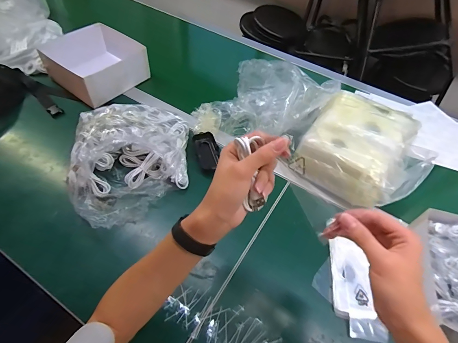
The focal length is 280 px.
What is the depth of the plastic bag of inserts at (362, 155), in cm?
62.6
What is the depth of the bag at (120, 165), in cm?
60.1
